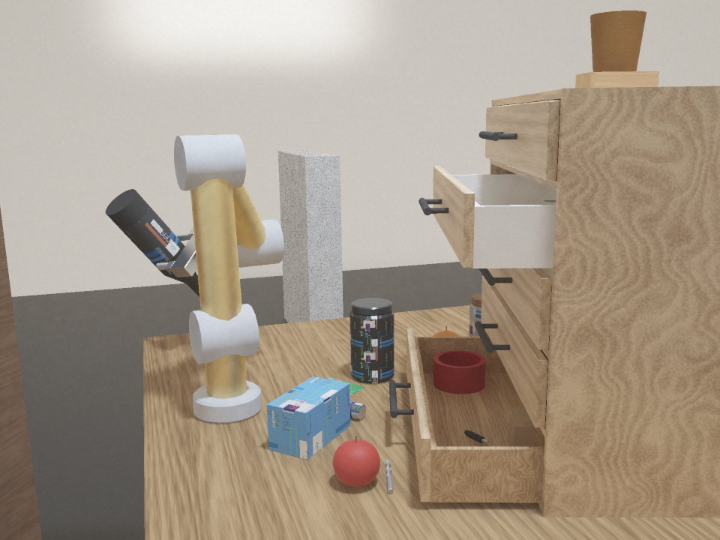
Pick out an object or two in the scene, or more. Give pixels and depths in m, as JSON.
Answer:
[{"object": "box", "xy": [308, 417], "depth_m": 1.002}, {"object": "tray", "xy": [617, 79], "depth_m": 0.881}]

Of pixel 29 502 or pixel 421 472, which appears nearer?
pixel 421 472

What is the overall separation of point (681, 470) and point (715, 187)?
0.34 meters

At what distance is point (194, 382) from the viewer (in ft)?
4.32

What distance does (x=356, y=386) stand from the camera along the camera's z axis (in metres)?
1.28

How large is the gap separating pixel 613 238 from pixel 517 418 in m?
0.32

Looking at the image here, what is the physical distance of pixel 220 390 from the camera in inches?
45.05

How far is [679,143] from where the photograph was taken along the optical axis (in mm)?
757

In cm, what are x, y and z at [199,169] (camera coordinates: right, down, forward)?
(-24.9, -15.6, 107.2)

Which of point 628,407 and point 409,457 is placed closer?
point 628,407

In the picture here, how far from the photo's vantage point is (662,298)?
0.79 m

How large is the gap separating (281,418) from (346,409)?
12.4 cm

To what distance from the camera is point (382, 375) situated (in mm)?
1291

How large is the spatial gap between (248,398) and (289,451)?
0.519 ft

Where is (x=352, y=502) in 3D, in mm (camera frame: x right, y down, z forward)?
(-10, 300, 897)

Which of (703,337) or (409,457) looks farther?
(409,457)

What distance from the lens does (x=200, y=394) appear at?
1165 millimetres

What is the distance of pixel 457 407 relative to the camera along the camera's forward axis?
1153 millimetres
